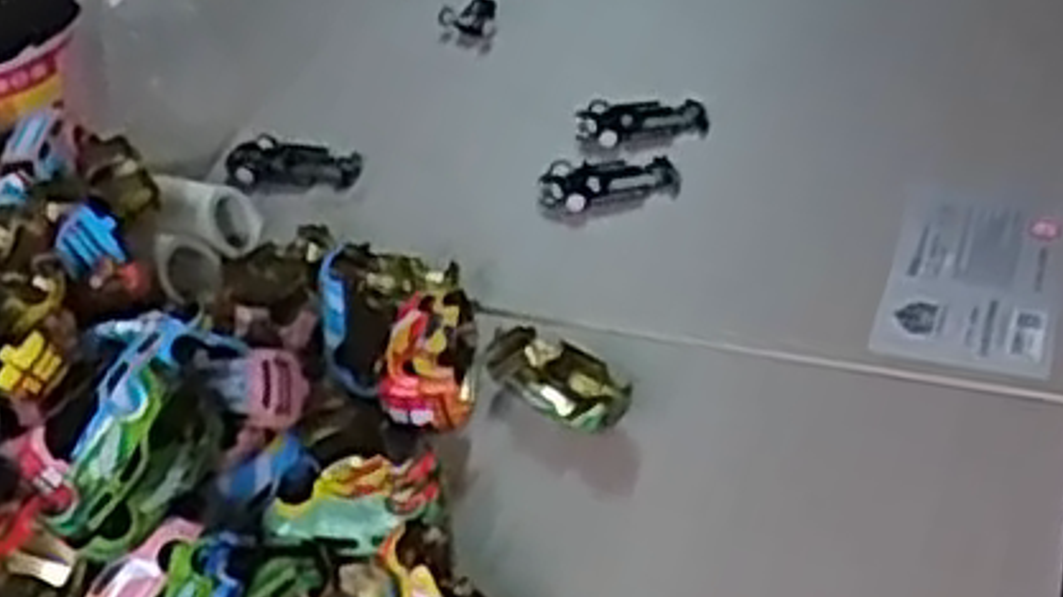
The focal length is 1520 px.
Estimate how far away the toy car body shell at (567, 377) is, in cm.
59.0
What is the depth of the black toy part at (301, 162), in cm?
72.7
